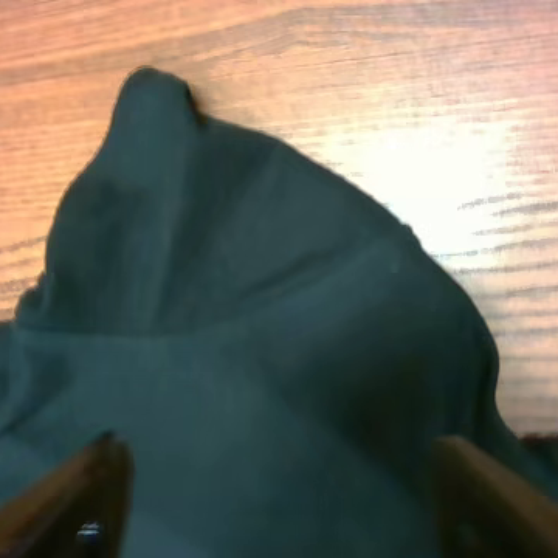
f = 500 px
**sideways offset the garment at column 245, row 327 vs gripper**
1.7 centimeters to the left.

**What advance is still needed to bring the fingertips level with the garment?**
15.0 centimeters.

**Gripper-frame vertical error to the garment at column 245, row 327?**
5.8 centimeters down.

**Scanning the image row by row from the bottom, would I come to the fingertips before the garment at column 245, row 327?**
Yes.

